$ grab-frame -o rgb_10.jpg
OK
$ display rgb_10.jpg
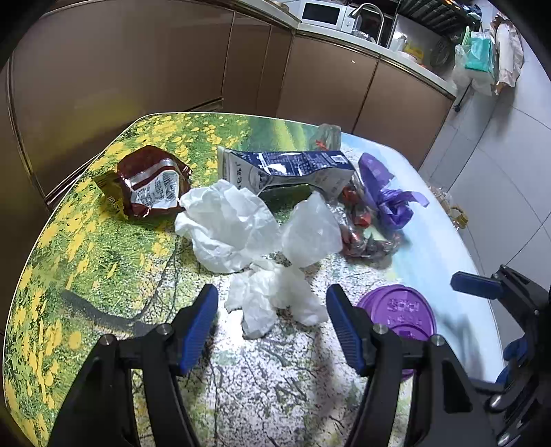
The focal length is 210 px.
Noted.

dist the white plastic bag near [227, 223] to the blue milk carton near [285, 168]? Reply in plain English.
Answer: 8.2 centimeters or so.
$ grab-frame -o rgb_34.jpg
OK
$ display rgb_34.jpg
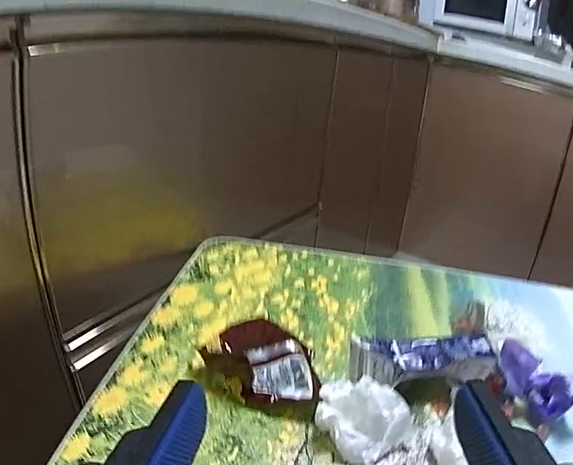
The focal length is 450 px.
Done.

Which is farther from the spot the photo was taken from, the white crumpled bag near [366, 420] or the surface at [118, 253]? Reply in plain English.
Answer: The farther one is the surface at [118, 253].
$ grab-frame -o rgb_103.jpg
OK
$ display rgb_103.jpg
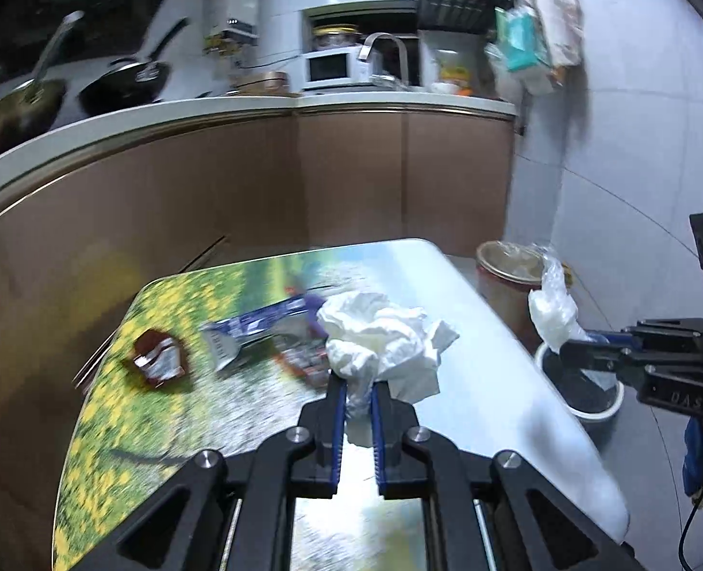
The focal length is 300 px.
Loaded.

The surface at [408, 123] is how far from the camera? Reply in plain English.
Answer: The surface at [408, 123] sits about 102.8 centimeters away.
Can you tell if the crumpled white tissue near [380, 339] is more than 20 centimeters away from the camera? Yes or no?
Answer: No.
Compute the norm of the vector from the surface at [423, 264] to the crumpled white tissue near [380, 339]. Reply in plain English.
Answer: Close to 39.3 centimeters.
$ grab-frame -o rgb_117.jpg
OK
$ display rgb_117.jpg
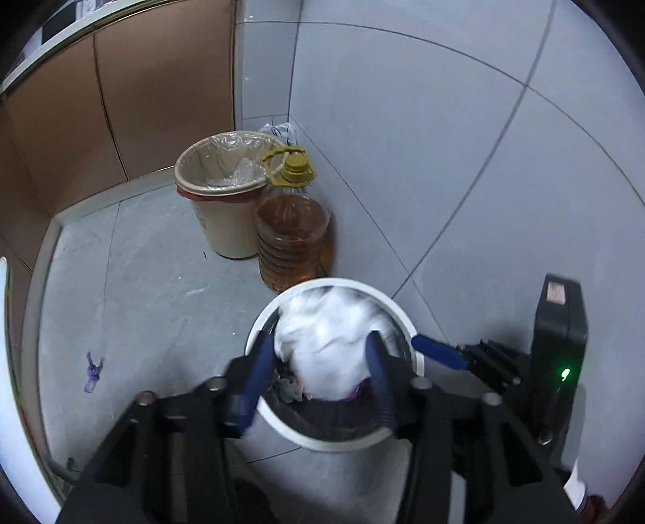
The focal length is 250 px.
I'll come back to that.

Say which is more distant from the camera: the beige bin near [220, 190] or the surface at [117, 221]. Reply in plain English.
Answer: I'd go with the surface at [117, 221].
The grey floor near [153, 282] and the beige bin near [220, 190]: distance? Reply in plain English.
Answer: Straight line: 37.7 centimeters.
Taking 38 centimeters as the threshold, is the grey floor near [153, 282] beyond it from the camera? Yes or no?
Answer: Yes.
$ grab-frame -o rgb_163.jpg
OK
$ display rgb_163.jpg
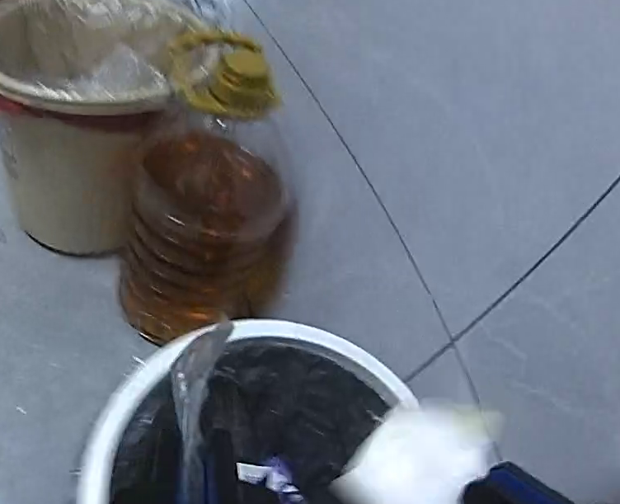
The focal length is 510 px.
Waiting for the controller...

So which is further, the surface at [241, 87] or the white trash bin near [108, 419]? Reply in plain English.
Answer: The farther one is the surface at [241, 87].
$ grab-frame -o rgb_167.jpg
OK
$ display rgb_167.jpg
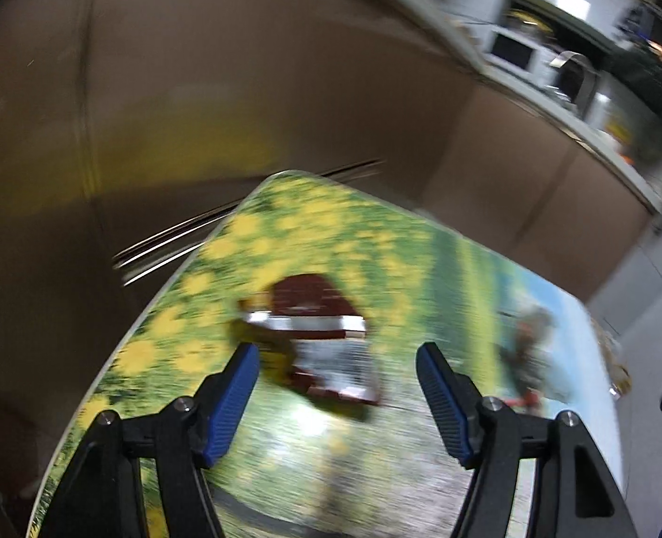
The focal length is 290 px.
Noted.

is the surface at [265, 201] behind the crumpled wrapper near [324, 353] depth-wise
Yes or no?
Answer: Yes.
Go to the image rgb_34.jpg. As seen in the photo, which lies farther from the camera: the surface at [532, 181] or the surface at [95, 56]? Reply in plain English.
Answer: The surface at [532, 181] is the more distant one.
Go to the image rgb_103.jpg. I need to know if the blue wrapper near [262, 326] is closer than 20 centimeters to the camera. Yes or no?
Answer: No.
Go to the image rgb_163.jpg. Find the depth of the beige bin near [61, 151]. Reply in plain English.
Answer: It's roughly 45.5 centimeters from the lens.
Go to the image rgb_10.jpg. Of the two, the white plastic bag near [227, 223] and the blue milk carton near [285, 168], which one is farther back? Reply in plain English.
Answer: Looks like the blue milk carton.
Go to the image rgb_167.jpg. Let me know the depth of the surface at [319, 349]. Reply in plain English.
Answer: 19.2 centimeters.
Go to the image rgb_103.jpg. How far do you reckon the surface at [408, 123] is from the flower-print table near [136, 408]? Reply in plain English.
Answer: 119.5 centimeters or so.
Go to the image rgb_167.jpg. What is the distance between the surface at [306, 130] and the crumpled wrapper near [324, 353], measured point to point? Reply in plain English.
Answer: It's about 31.4 centimeters.
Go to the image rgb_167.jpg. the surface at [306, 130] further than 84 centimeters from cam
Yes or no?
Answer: No.
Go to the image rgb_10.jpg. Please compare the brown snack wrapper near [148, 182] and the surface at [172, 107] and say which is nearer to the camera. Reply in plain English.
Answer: Closer: the brown snack wrapper near [148, 182]
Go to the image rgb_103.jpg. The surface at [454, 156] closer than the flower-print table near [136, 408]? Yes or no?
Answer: No.
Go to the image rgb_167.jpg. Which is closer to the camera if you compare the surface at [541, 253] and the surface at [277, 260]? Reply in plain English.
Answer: The surface at [277, 260] sits closer.
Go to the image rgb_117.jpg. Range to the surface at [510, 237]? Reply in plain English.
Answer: About 18.0 centimeters from the camera.
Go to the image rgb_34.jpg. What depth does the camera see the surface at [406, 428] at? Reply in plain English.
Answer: About 30.7 centimeters from the camera.
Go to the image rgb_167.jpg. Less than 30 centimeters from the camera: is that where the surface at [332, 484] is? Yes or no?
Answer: Yes.
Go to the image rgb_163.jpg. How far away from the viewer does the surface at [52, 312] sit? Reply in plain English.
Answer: It's 55.3 centimeters away.
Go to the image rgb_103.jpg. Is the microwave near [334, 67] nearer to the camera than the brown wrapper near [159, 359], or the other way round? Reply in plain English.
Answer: The brown wrapper is nearer.
